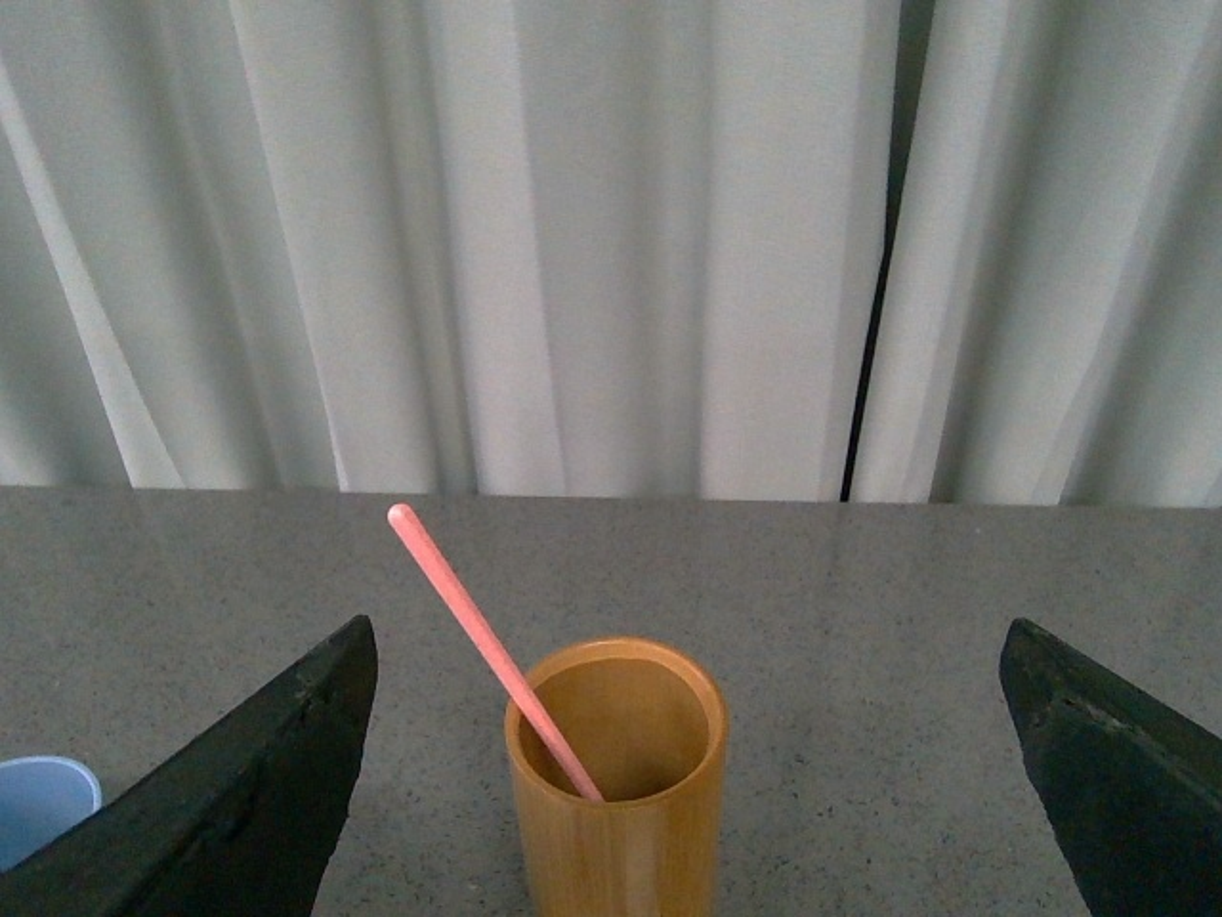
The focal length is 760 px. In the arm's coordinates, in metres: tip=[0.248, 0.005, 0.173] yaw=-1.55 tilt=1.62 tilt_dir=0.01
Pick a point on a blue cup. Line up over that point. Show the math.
Blue cup: at (48, 793)
Where the gripper would land: below the image
Offset right in the image ≈ -0.233 m
Offset up in the image ≈ 0.125 m
Image right, in the arm's axes = (cos(yaw), sin(yaw)) = (cos(-1.55), sin(-1.55)) = (0.021, -1.000)
Image up, in the arm's axes = (-sin(yaw), cos(yaw)) = (1.000, 0.021)
Move = offset right × image right + offset up × image up = -0.233 × (0.021, -1.000) + 0.125 × (1.000, 0.021) = (0.120, 0.236) m
New position = tip + move = (0.248, 0.005) + (0.120, 0.236) = (0.368, 0.241) m
Distance to move = √(0.120² + 0.236²) = 0.265 m
Lined up to begin with (within 0.02 m)? 0.265 ≥ 0.02, so no
